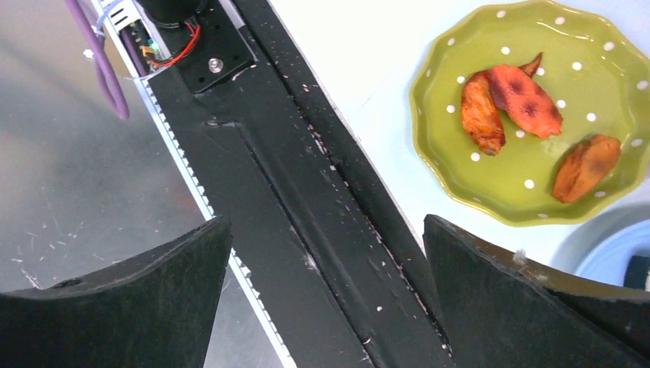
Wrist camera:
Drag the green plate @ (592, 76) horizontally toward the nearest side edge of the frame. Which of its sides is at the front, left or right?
right
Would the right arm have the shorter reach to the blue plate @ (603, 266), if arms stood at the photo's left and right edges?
yes
